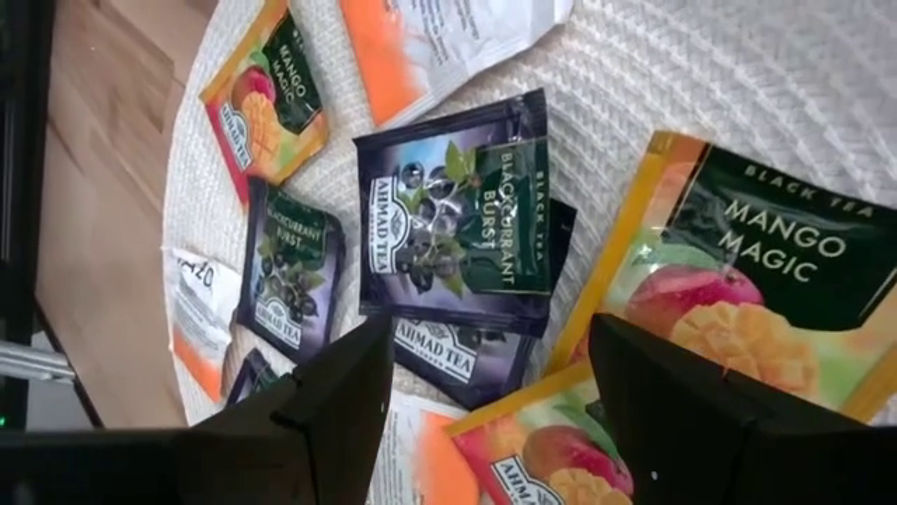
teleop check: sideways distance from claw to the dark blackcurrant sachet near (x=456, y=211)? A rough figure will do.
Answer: left 1 centimeter
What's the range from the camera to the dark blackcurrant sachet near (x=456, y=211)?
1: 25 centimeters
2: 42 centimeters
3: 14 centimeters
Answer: 3
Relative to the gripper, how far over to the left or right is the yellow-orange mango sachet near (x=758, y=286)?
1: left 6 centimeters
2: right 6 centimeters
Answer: 2
